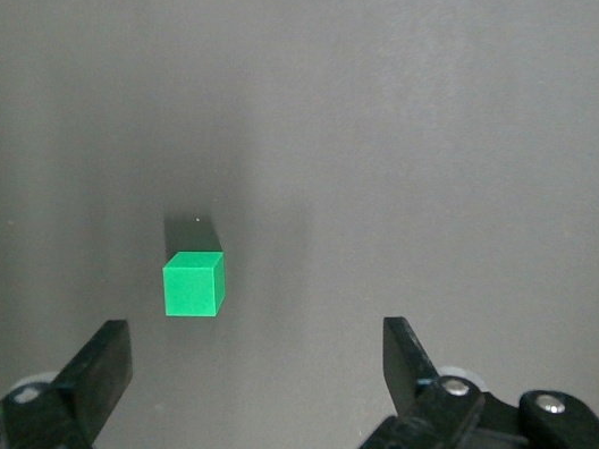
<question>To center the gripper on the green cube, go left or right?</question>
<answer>Relative to my fingers, the green cube is on my left.</answer>
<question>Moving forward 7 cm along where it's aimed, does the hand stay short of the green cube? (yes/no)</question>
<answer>Yes</answer>
